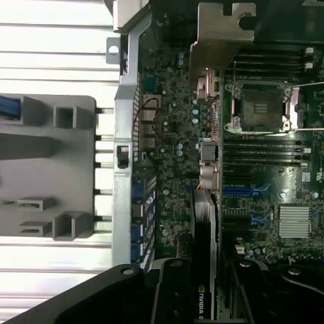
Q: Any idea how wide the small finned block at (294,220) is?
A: 4.3 centimeters
